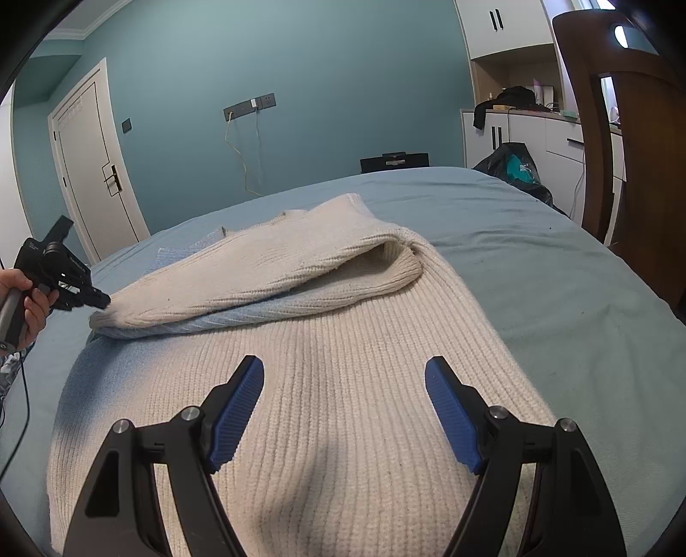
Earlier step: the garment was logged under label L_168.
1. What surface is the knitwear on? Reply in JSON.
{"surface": "bed with a blue-green sheet"}
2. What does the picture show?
A cream and blue ribbed knit garment lies partly folded on a bed, with black gripper jaws in front and a hand holding another black device at the left.
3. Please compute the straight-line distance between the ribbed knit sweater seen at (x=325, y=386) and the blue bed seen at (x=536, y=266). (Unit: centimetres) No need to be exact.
~26 centimeters
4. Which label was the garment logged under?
L_168
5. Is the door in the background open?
No, the door is closed.
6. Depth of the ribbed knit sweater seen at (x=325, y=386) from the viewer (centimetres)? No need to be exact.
The ribbed knit sweater seen at (x=325, y=386) sits about 15 centimeters away.
